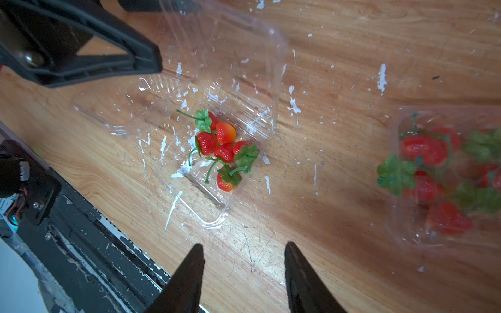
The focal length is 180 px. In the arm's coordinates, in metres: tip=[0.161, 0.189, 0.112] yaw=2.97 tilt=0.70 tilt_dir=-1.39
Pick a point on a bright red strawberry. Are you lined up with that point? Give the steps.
Bright red strawberry: pixel (206, 138)
Where the gripper would land if lowered vertically: (273, 222)
Error right in the picture ≈ -0.072 m
Error up in the picture ≈ 0.085 m
Picture right, in the arm's axes = (cos(yaw), sin(yaw)) = (cos(2.97), sin(2.97)) = (-0.985, 0.171)
Picture up, in the arm's axes = (-sin(yaw), cos(yaw)) = (-0.171, -0.985)
Move = error right · picture right + error up · picture up = -0.072 · (-0.985, 0.171) + 0.085 · (-0.171, -0.985) = (0.056, -0.096) m
New position = tip + move = (0.161, 0.189) + (0.056, -0.096) = (0.217, 0.093) m
Distance to move = √(0.056² + (-0.096)²) = 0.111 m
Lined up (within 0.02 m)? 0.111 ≥ 0.02, so no
